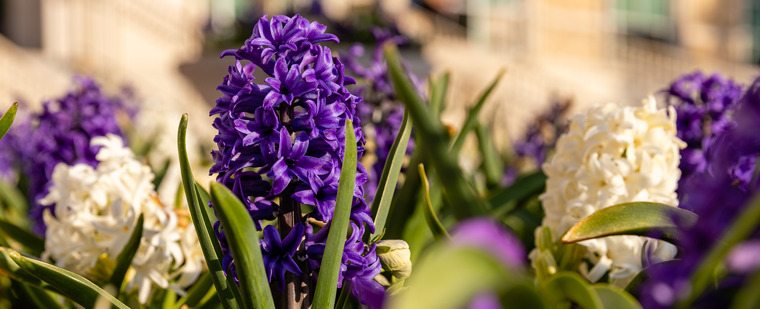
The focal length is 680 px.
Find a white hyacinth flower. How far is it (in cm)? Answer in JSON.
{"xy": [613, 179], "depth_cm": 45.1}
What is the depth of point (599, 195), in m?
0.455
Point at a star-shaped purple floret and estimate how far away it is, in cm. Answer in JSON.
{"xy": [280, 253], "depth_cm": 33.2}
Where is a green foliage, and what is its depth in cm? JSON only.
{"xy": [631, 222], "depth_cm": 34.5}
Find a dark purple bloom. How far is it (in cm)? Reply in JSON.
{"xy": [289, 143], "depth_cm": 32.7}
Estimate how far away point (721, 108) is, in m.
0.584
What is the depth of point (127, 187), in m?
0.499
